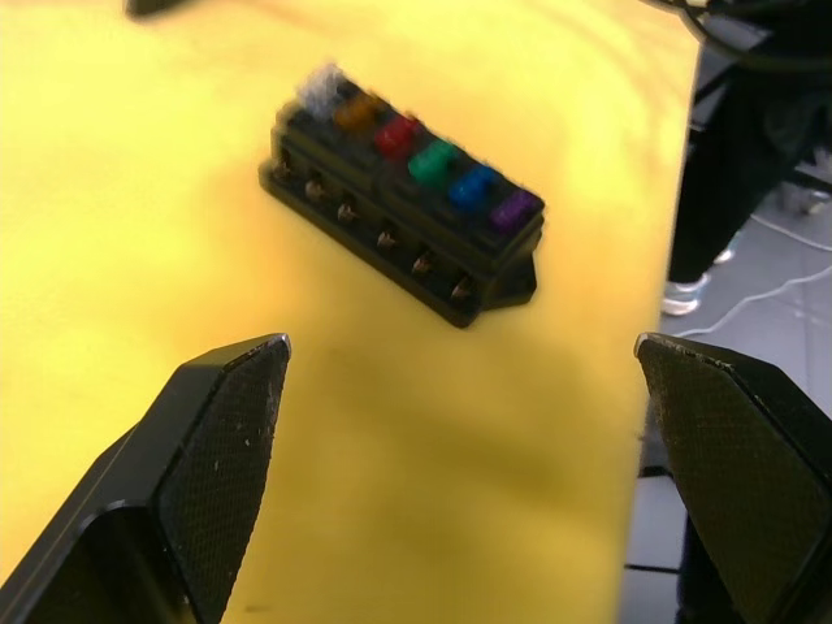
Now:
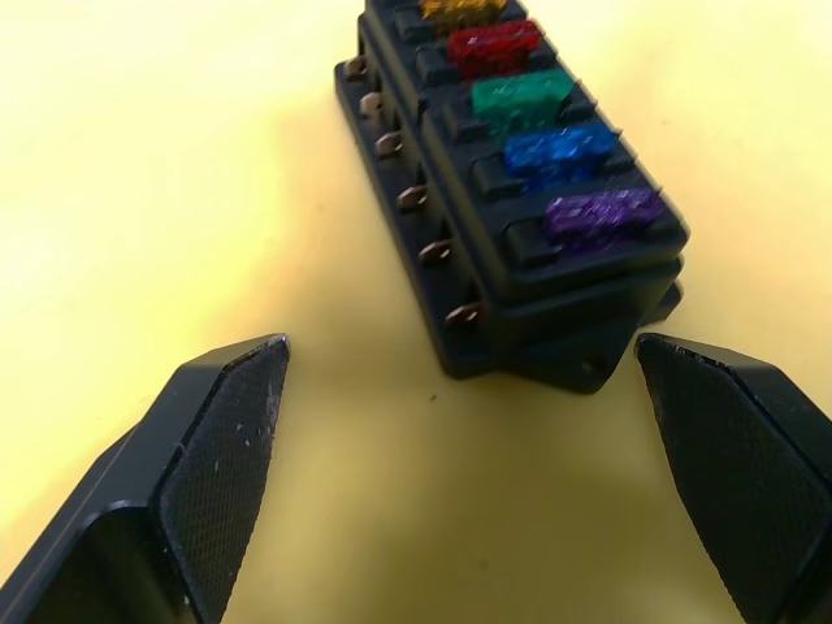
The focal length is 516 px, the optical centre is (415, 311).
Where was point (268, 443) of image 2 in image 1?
on the gripper
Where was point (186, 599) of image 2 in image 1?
on the gripper
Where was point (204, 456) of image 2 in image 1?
on the gripper
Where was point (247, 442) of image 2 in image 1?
on the gripper
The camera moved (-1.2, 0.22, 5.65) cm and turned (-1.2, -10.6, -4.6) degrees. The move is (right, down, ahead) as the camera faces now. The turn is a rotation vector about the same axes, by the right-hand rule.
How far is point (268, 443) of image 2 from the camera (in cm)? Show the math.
Match in image 1: it moves with the camera, so can't triangulate
Depth by eye ≈ 8.5 cm
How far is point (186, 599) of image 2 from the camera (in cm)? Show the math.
Match in image 1: it moves with the camera, so can't triangulate
Depth by eye ≈ 6.1 cm
